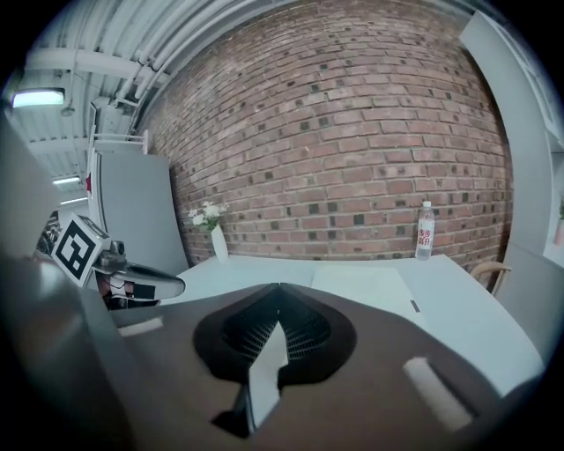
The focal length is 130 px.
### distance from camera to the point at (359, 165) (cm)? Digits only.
44.7

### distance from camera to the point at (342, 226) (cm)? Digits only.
52.2

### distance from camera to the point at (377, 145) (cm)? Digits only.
40.1

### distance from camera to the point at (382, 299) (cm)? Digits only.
29.3

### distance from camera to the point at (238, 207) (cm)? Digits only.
69.4

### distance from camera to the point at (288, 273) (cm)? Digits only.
52.7

